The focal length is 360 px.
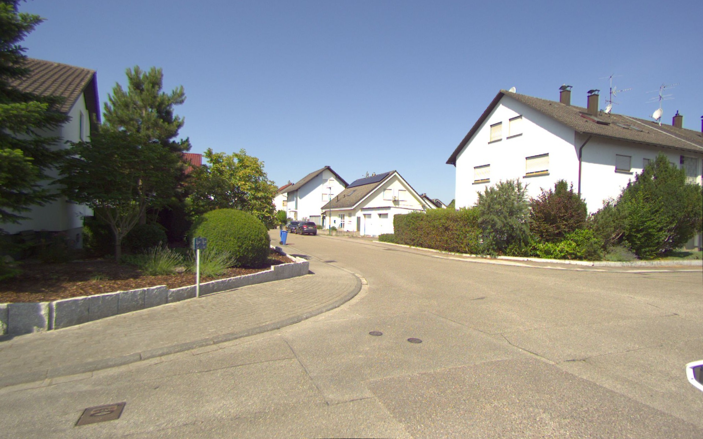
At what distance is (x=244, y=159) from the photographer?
42.1 ft

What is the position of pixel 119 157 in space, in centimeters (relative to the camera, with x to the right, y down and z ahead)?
(-562, -148, 865)

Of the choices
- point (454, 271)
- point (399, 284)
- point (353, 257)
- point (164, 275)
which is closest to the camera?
point (164, 275)

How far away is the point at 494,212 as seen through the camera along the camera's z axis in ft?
55.5

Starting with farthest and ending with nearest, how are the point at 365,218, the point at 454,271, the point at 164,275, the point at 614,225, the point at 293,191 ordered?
1. the point at 293,191
2. the point at 365,218
3. the point at 614,225
4. the point at 454,271
5. the point at 164,275

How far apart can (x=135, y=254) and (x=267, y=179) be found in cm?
553

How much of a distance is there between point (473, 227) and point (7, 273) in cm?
1650

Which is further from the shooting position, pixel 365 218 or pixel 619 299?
pixel 365 218

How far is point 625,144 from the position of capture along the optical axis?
21.3 meters

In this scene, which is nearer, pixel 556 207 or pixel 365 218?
pixel 556 207

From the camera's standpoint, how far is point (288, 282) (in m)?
8.21

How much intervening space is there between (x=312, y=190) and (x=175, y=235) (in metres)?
53.2

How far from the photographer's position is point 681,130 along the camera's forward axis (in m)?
29.3

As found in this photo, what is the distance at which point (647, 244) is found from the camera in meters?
18.1

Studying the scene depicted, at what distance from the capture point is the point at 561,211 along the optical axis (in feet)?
56.4

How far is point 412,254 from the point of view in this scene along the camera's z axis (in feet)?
56.1

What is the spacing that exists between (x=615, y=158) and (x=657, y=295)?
16139mm

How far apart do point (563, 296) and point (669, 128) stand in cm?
3042

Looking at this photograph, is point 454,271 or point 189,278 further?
point 454,271

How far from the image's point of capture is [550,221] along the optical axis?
17.3 meters

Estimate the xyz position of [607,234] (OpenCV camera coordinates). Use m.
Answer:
(11.89, 0.56, 16.95)

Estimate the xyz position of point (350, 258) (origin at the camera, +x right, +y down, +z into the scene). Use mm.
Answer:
(-135, 1434, 14850)

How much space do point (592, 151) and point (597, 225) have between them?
5.56 m
